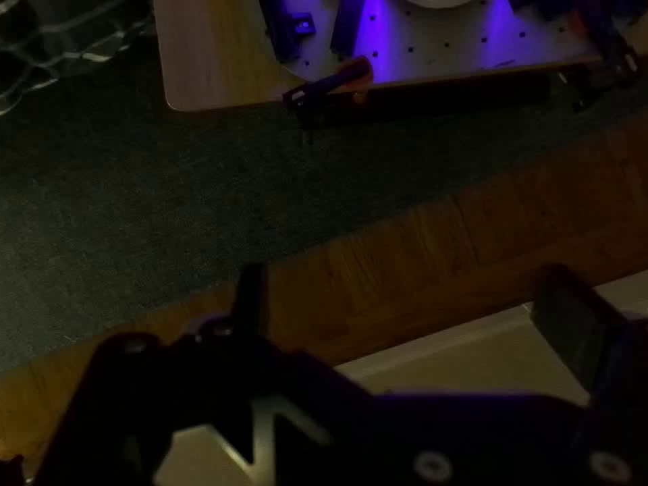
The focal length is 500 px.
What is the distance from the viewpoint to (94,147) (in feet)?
5.351

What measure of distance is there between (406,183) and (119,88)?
0.970 meters

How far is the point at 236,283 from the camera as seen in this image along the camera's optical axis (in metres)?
1.636

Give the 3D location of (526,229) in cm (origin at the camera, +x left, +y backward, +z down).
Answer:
(-59.5, -147.7, -4.1)

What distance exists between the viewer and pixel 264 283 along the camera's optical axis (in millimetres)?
146

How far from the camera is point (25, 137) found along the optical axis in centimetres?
166.0

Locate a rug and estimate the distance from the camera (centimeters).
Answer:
[98,222], 167.1 centimeters

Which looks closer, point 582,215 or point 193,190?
point 582,215

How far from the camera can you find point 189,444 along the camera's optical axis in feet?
4.906

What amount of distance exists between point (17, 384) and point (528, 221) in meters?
1.865

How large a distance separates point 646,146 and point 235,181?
119.4cm

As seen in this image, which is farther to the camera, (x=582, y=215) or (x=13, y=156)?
(x=13, y=156)

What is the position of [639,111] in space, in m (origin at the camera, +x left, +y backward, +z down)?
(-0.870, -1.393, -0.363)

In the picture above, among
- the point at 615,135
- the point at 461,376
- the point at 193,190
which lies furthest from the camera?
the point at 193,190

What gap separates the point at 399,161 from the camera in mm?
1501

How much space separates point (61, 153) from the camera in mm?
1651

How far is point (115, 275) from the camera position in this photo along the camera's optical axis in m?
1.692

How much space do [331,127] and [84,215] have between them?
35.14 inches
